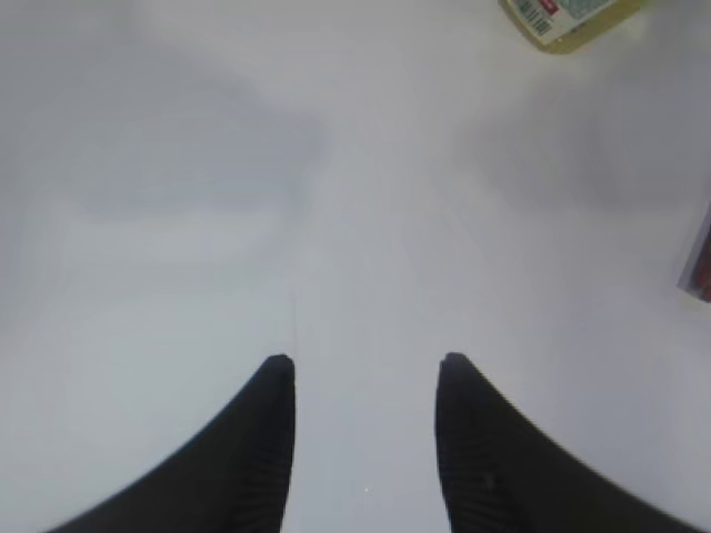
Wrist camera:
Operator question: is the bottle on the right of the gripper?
Yes.
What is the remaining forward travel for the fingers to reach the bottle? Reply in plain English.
15.0cm.
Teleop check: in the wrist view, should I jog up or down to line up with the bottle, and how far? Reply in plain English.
Just 7.7cm up.
